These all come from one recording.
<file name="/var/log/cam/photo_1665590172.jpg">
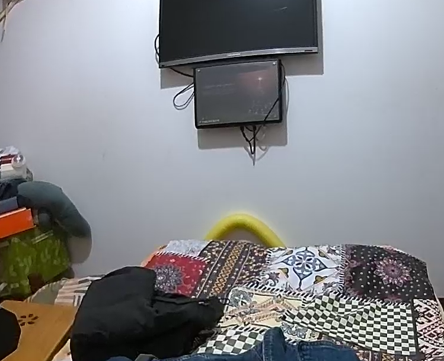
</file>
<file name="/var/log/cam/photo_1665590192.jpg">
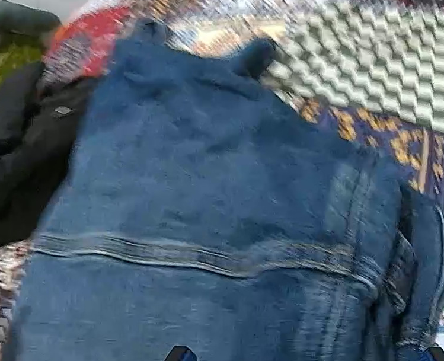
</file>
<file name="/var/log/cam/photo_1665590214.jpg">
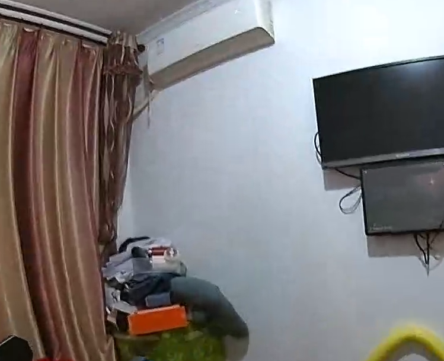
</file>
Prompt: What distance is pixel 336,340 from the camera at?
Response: 148 cm

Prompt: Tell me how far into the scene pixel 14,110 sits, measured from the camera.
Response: 173 cm

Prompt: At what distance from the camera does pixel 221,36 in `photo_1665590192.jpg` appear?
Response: 41 cm

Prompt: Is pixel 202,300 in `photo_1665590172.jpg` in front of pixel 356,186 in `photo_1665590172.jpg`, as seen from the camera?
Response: yes

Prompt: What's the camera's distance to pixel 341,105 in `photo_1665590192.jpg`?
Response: 27 cm

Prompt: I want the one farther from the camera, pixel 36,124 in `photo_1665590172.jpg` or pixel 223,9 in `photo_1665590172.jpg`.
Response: pixel 36,124 in `photo_1665590172.jpg`

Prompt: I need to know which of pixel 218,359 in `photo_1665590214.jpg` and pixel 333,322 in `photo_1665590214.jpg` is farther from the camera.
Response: pixel 218,359 in `photo_1665590214.jpg`

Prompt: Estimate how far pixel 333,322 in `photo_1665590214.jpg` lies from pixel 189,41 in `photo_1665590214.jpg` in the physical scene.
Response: 168 cm

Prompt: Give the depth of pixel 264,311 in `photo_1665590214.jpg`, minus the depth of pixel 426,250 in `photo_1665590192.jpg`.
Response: 155 cm

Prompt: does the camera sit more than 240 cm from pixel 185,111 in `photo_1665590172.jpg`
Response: no

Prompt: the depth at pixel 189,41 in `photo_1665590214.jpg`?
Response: 201 cm

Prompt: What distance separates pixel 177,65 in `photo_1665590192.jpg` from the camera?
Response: 26 cm

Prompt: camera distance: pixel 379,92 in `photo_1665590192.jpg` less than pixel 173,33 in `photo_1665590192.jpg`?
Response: yes

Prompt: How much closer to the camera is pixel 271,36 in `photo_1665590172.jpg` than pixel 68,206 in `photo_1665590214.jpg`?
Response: 30 cm

